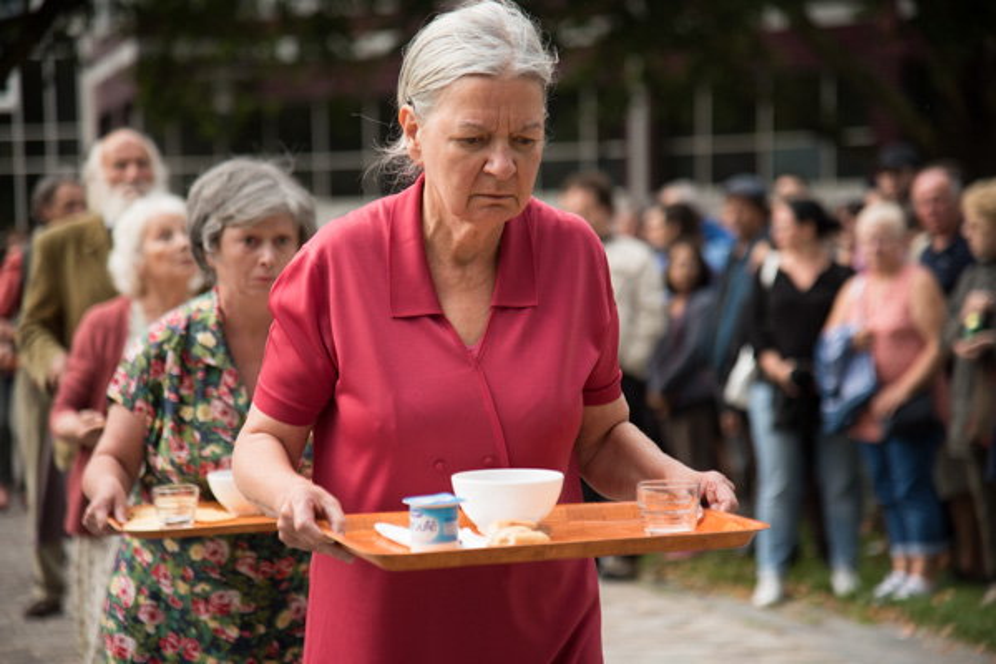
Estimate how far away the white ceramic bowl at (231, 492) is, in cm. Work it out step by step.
Edges: (207, 473), (263, 514)
Actual span: about 16.9 cm
Span in the image = sqrt((263 - 207)^2 + (514 - 473)^2) = 69 px
Focal length: about 2450 px
Distance = focal length * actual span / span in the image = 2450 * 16.9 / 69 = 600.1 cm
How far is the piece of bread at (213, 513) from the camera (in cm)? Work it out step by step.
Edges: (195, 515), (236, 515)
Actual span: about 10.0 cm
Span in the image = 236 - 195 = 41 px
Distance = focal length * actual span / span in the image = 2450 * 10.0 / 41 = 597.6 cm
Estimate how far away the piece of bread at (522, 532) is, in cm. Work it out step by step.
Edges: (485, 535), (548, 535)
Actual span: about 10.8 cm
Span in the image = 548 - 485 = 63 px
Distance = focal length * actual span / span in the image = 2450 * 10.8 / 63 = 420.0 cm
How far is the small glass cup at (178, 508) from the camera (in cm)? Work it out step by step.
Edges: (152, 496), (199, 496)
Actual span: about 11.2 cm
Span in the image = 199 - 152 = 47 px
Distance = focal length * actual span / span in the image = 2450 * 11.2 / 47 = 583.8 cm
